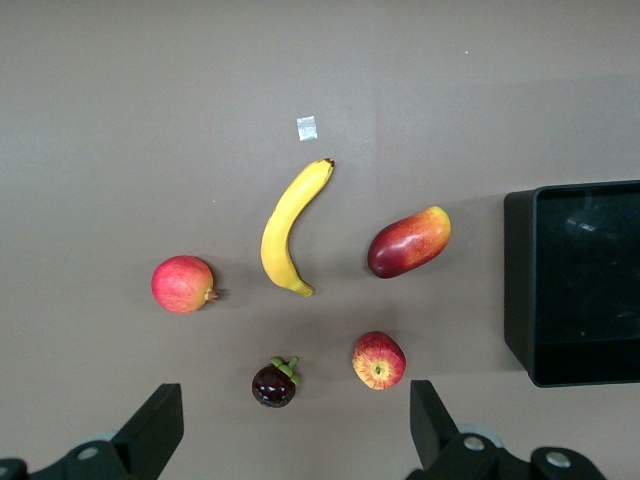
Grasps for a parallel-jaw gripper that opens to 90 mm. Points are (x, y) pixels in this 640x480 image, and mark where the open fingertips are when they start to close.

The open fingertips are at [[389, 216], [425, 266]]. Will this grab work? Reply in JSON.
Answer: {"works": true}

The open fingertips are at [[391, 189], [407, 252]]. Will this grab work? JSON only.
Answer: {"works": false, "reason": "finger_hits_object"}

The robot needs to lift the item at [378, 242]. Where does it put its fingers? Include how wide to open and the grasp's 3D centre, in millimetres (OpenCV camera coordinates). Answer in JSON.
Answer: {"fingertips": [[394, 213], [420, 269]], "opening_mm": 84, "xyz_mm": [113, -3, 516]}

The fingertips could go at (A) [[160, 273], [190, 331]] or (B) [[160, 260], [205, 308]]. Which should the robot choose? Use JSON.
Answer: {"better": "B", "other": "finger_hits_object"}

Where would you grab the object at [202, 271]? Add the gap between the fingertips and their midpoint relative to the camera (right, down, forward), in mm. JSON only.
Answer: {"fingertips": [[164, 256], [203, 310]], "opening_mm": 90, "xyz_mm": [-189, 54, 527]}

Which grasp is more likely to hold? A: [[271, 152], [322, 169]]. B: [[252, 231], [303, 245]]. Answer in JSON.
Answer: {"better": "B", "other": "finger_hits_object"}

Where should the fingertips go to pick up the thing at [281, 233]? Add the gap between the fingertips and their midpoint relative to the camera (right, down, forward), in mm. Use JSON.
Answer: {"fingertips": [[261, 219], [303, 226]], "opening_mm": 58, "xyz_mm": [-56, -29, 533]}

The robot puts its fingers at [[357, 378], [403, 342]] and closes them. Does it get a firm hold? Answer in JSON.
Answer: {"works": true}

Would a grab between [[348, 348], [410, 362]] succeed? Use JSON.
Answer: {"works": true}

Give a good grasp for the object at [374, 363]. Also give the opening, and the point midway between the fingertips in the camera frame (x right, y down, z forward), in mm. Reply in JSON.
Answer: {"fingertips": [[346, 365], [411, 352]], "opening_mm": 90, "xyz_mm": [76, 157, 529]}

